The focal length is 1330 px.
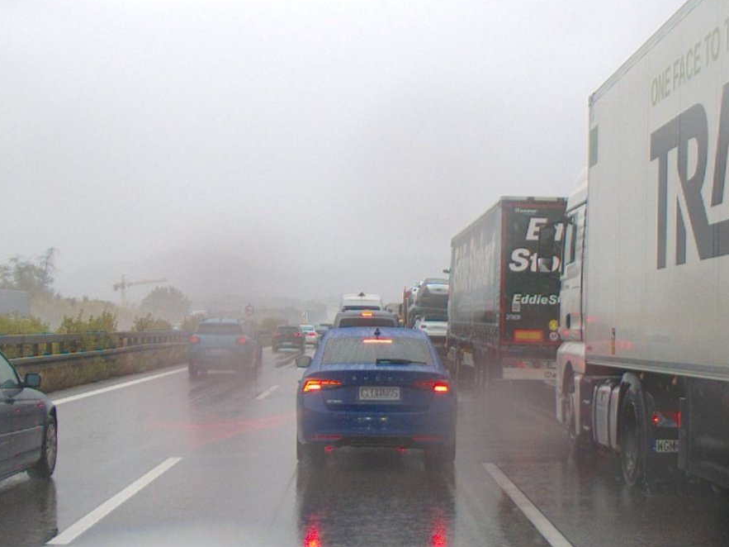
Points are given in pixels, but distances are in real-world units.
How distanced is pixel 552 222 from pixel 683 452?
14.5 m

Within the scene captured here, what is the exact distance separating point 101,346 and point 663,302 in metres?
26.5

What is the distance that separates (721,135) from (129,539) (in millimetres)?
5103

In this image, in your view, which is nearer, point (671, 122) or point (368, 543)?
point (671, 122)

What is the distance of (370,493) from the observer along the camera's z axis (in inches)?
541

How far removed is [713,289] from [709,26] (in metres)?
1.94

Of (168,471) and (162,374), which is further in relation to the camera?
(162,374)

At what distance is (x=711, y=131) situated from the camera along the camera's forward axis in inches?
389

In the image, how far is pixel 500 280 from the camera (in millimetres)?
26311

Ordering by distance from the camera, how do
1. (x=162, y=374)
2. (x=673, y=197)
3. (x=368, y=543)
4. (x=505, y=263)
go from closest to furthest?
(x=673, y=197) < (x=368, y=543) < (x=505, y=263) < (x=162, y=374)

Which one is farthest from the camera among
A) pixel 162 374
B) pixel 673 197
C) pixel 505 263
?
pixel 162 374

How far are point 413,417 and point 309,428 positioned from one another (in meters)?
1.09

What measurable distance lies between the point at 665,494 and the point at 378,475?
10.0 feet

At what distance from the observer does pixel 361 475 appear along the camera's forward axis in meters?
13.7

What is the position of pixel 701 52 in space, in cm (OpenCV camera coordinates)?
(260, -163, 1032)

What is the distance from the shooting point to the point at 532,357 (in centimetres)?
2634

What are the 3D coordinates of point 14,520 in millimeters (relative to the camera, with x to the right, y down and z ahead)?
(-2466, 1662, 9403)

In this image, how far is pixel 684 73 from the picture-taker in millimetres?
10915

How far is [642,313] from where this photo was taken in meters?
12.3

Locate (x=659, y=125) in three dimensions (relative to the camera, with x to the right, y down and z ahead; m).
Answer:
(2.62, -1.26, 11.83)

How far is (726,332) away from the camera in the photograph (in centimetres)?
949

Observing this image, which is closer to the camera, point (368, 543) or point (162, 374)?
point (368, 543)

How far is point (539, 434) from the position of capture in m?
26.3
